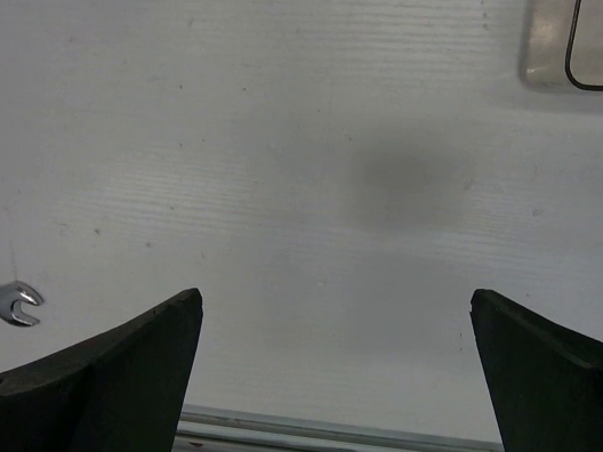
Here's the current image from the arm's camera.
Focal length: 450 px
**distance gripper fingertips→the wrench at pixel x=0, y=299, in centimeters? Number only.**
24.8

